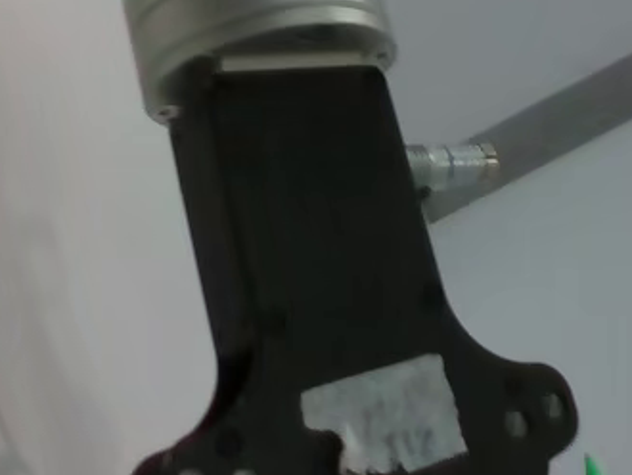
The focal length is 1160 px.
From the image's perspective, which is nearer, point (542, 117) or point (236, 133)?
point (236, 133)

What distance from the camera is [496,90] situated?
90.1 cm

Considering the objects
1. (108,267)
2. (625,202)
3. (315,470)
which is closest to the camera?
(315,470)

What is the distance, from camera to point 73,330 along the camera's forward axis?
1.095 feet

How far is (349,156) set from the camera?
215 mm

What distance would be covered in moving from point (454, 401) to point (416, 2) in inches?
25.33

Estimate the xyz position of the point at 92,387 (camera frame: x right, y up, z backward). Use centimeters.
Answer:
(-6.2, -4.2, -32.9)

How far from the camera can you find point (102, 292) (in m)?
0.370

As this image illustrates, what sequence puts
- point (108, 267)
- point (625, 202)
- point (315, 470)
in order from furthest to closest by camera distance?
point (625, 202), point (108, 267), point (315, 470)

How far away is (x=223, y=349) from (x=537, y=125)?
2.426ft

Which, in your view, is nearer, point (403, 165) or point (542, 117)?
point (403, 165)

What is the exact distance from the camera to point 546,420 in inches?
8.44

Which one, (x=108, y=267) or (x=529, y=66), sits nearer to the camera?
(x=108, y=267)

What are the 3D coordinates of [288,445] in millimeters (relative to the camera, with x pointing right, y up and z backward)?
(-5, -34, -195)

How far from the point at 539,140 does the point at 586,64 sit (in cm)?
7.0

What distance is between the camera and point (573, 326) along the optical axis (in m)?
0.784

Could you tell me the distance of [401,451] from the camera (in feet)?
0.661

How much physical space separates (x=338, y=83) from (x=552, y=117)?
0.723m

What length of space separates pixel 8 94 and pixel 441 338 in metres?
0.209

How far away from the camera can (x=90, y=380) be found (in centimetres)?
32.9

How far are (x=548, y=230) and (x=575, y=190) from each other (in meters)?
0.042

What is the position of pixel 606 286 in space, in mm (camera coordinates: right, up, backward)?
(200, -34, -796)

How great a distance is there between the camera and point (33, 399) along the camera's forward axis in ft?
0.957
